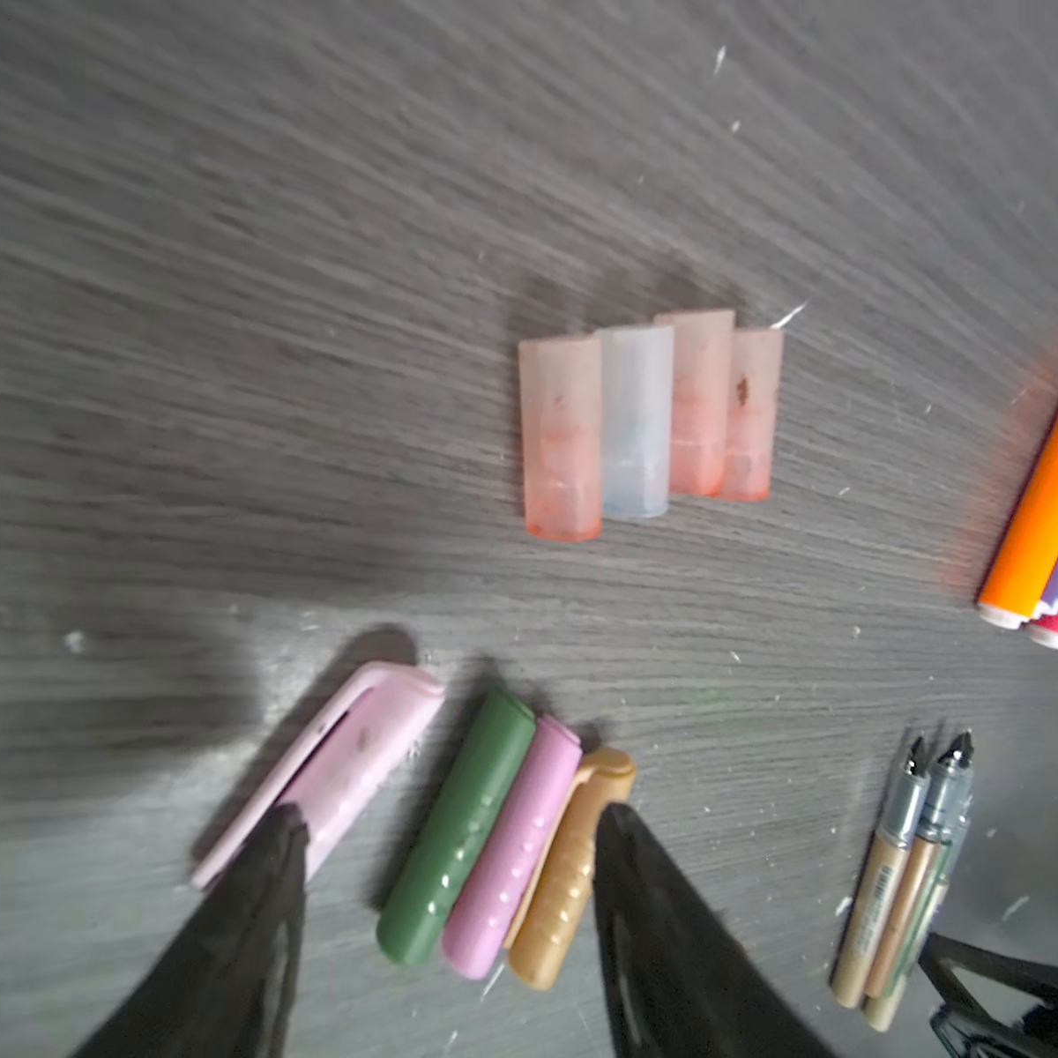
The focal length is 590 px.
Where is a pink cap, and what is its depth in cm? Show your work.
Pixel: (497, 883)
Opposite edges: (458, 971), (566, 727)
Size in pixels = sqrt((566 - 458)**2 + (971 - 727)**2) = 267 px
Real size ~ 5.9 cm
Distance = focal length * real size / size in pixels = 590 * 5.9 / 267 = 13.0 cm
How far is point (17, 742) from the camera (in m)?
0.092
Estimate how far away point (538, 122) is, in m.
0.106
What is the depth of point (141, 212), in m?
0.083
